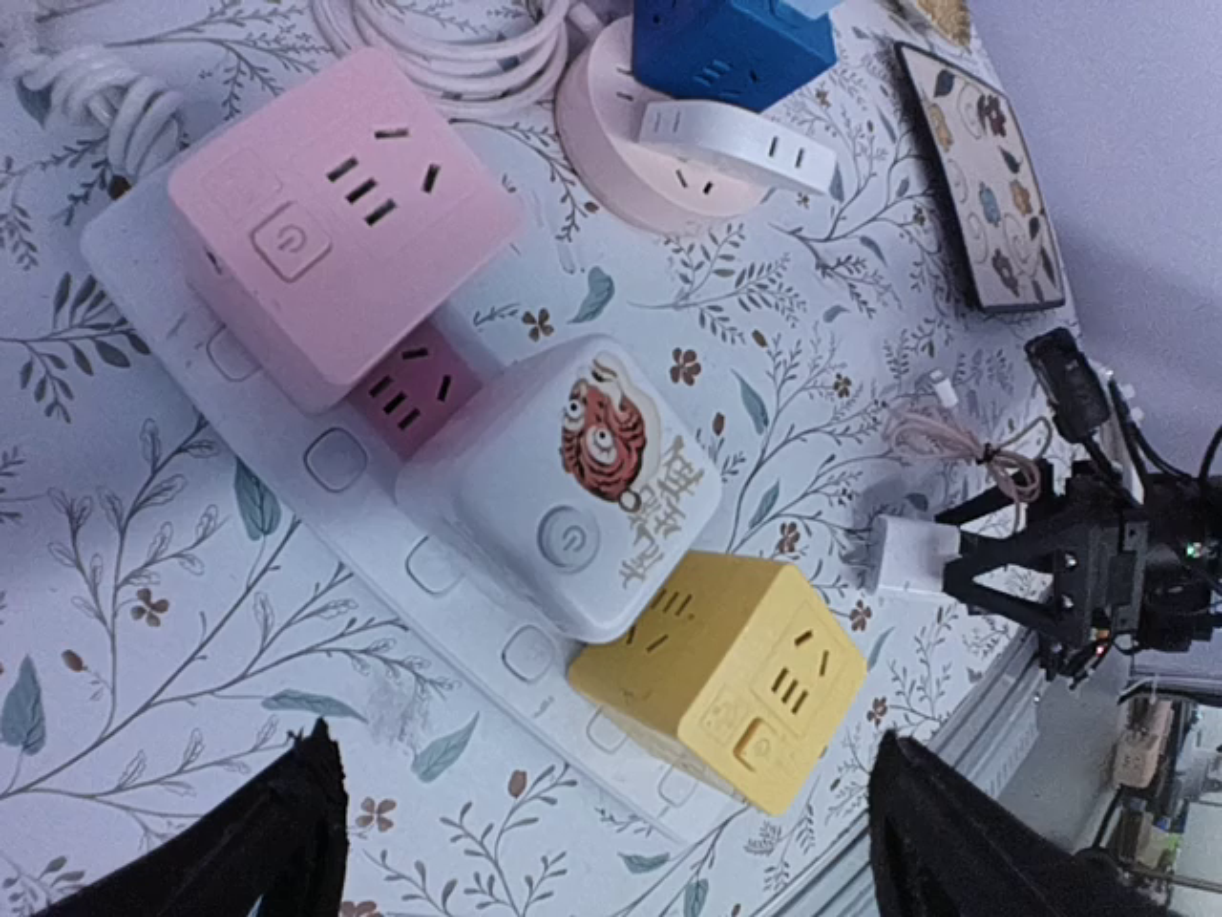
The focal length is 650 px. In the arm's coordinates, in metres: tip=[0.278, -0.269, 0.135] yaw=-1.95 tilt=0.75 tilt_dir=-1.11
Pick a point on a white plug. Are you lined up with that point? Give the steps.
White plug: pixel (718, 134)
Spot straight below the gripper: (422, 649)
Error right in the image: about 0.075 m
Error up in the image: about 0.161 m
Image right, in the arm's axes = (cos(yaw), sin(yaw)) = (cos(-1.95), sin(-1.95)) = (-0.370, -0.929)
Image up, in the arm's axes = (-sin(yaw), cos(yaw)) = (0.929, -0.370)
Move = error right * image right + error up * image up = 0.075 * (-0.370, -0.929) + 0.161 * (0.929, -0.370) = (0.122, -0.129) m
Goal = tip + move = (0.278, -0.269) + (0.122, -0.129) = (0.400, -0.398) m
Distance to move = sqrt(0.122^2 + (-0.129)^2) = 0.178 m
Lined up (within 0.02 m)? 0.178 >= 0.02, so no
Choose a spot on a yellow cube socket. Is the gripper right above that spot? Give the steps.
Yellow cube socket: pixel (736, 677)
Spot straight below the gripper: (422, 649)
Error right in the image: about 0.064 m
Error up in the image: about -0.002 m
Image right, in the arm's axes = (cos(yaw), sin(yaw)) = (cos(-1.95), sin(-1.95)) = (-0.370, -0.929)
Image up, in the arm's axes = (-sin(yaw), cos(yaw)) = (0.929, -0.370)
Move = error right * image right + error up * image up = 0.064 * (-0.370, -0.929) + (-0.002) * (0.929, -0.370) = (-0.026, -0.059) m
Goal = tip + move = (0.278, -0.269) + (-0.026, -0.059) = (0.252, -0.328) m
Distance to move = sqrt((-0.026)^2 + (-0.059)^2) = 0.064 m
Lined up (within 0.02 m)? 0.064 >= 0.02, so no
